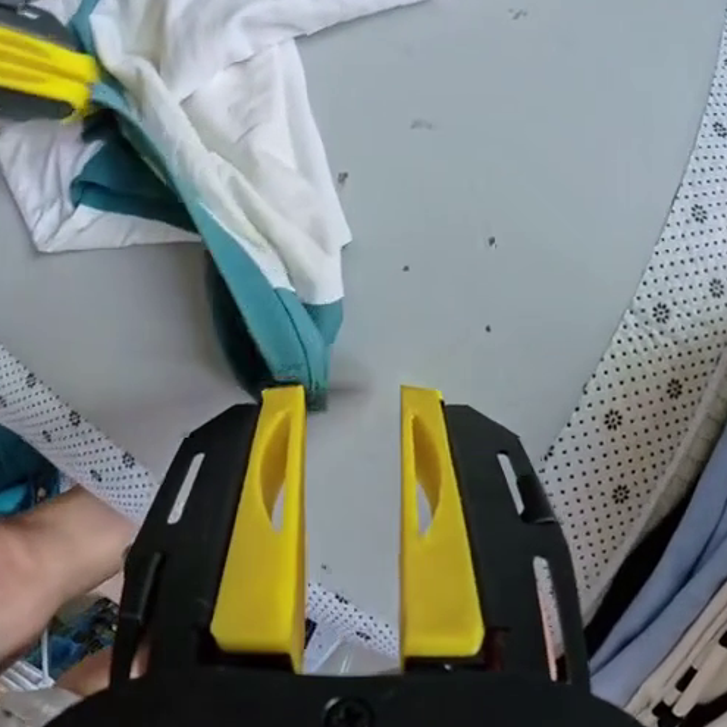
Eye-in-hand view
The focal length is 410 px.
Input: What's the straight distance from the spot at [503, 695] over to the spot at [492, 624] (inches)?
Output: 0.6
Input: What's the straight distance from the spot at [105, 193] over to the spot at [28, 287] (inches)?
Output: 4.1
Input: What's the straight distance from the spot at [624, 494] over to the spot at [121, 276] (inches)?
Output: 13.8
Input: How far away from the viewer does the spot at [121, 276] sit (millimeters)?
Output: 244
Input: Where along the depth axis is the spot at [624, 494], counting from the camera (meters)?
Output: 0.215
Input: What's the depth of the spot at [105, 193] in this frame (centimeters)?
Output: 23.4
